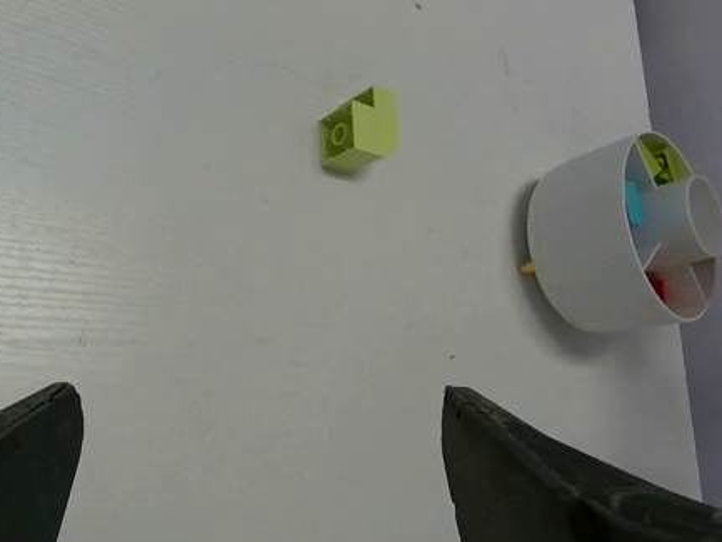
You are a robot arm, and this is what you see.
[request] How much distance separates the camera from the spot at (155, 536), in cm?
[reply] Estimated at 29.3 cm.
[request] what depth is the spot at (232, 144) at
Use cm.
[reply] Roughly 37.7 cm from the viewpoint.
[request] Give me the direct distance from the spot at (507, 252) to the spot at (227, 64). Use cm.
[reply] I get 27.2 cm.
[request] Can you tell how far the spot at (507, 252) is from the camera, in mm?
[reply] The camera is 544 mm from the spot at (507, 252).
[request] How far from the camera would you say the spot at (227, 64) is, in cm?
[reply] It's 38.7 cm away.
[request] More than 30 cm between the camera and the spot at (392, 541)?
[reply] Yes.
